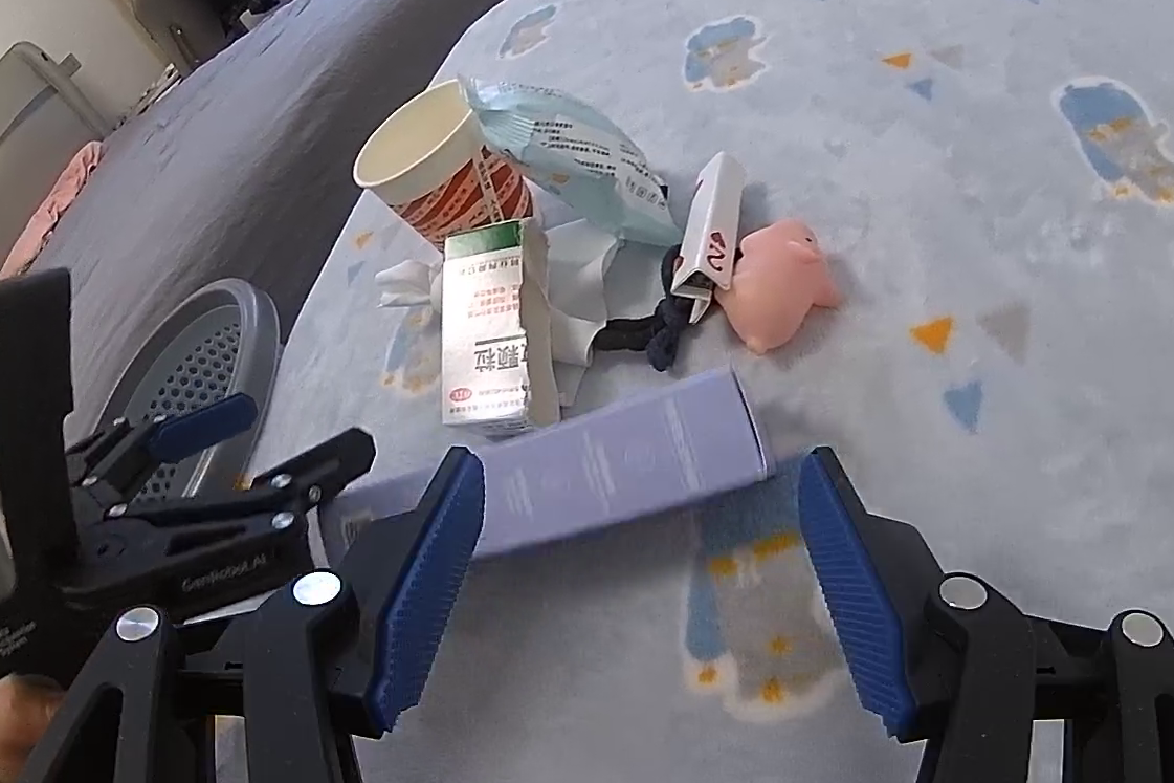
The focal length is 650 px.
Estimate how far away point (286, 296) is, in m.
0.611
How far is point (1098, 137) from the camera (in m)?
0.224
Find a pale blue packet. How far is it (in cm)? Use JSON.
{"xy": [558, 137], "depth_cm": 23.9}
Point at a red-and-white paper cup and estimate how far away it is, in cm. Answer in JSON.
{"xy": [424, 160], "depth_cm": 25.4}
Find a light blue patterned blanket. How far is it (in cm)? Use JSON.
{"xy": [1151, 335], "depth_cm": 17.1}
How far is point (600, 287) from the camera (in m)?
0.264
